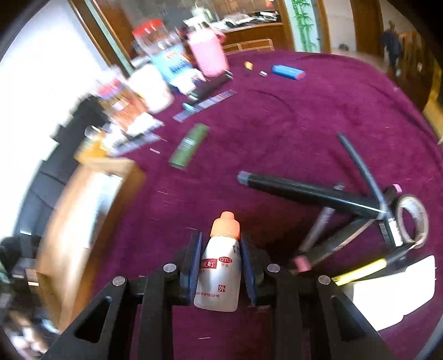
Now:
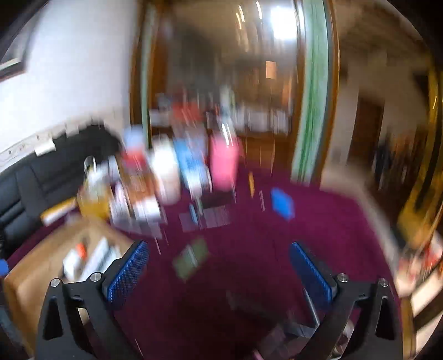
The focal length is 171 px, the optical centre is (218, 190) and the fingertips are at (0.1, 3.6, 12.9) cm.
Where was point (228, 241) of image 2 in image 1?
[230, 112]
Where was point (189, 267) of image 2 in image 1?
[188, 151]
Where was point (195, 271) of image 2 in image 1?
[195, 152]
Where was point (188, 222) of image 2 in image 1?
[183, 115]
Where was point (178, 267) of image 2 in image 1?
[177, 157]
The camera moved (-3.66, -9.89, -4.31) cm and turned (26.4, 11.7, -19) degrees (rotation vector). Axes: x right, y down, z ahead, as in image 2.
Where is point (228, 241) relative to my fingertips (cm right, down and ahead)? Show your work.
Match in image 1: (230, 112)
Lens distortion: too large to triangulate
Depth ≈ 32.8 cm
Right of the camera ≈ 2.0 cm
Down from the camera ≈ 10.1 cm
Offset = (right, down, depth) − fingertips = (2.0, 10.1, 32.8) − (0.1, 3.6, 12.9) = (1.9, 6.5, 19.9) cm
Is that point where the fingertips would close? no
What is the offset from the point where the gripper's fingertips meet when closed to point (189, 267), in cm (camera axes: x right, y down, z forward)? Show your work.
Match in image 1: (188, 151)
Lens distortion: too large to triangulate
Depth ≈ 26.0 cm
Right of the camera ≈ -4.8 cm
Down from the camera ≈ 12.6 cm
Offset = (right, down, depth) − fingertips = (-4.8, 12.6, 26.0) − (0.1, 3.6, 12.9) = (-4.9, 9.0, 13.1) cm
Is that point where the fingertips would close? no
